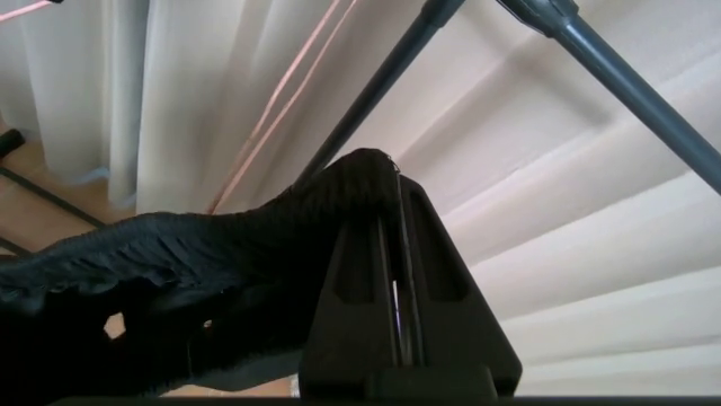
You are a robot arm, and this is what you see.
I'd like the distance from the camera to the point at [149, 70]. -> 664 millimeters
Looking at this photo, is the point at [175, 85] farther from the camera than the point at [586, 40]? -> yes
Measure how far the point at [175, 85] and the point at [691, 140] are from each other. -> 769 millimeters
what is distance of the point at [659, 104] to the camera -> 281 millimeters
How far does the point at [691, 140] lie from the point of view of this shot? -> 290 millimeters
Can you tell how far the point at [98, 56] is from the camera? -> 783 millimeters
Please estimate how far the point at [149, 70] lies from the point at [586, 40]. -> 692 millimeters
